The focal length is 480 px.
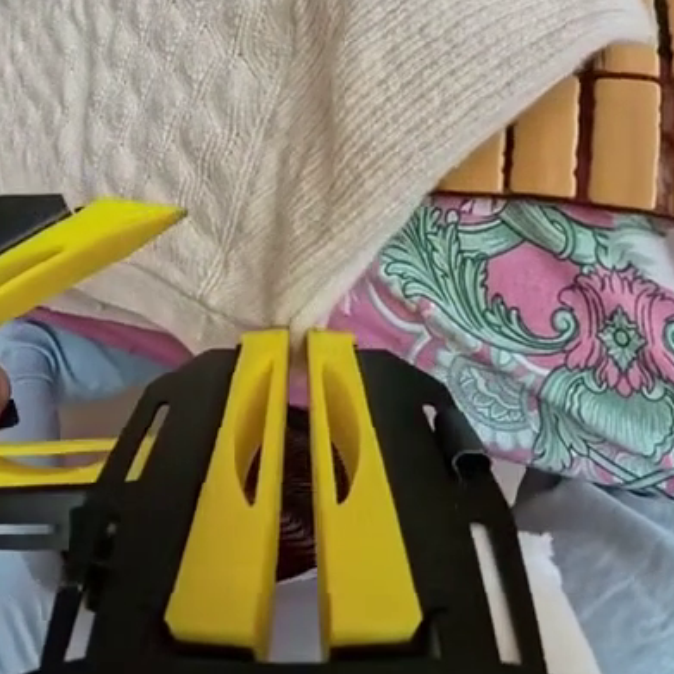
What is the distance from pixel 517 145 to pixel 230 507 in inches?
5.24

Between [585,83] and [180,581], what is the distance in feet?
0.54

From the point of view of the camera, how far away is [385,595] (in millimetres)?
63

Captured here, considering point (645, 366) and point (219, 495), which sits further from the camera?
point (645, 366)

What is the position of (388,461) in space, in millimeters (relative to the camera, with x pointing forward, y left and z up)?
(83, -9, -22)

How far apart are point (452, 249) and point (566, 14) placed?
0.08 meters

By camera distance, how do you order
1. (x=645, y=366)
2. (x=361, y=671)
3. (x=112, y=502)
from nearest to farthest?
1. (x=361, y=671)
2. (x=112, y=502)
3. (x=645, y=366)

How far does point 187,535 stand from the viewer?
0.07m

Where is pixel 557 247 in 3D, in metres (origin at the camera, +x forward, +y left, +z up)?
(0.144, -0.071, 0.028)

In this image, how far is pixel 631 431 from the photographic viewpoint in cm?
14.2

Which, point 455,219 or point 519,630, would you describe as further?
point 455,219

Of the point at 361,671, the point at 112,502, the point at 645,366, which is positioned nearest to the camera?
the point at 361,671

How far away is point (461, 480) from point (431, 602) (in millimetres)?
23

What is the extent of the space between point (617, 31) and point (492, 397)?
127 millimetres

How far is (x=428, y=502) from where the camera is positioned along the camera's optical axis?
0.08 metres

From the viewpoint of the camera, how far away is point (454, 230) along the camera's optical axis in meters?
0.16

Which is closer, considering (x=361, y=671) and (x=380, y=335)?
(x=361, y=671)

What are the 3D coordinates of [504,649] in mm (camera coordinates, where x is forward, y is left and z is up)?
(57, -24, -43)

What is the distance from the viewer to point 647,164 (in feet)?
0.40

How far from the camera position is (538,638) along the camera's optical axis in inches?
2.24

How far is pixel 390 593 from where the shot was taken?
63mm

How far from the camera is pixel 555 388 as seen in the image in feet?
0.50

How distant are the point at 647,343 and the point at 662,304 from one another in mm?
13
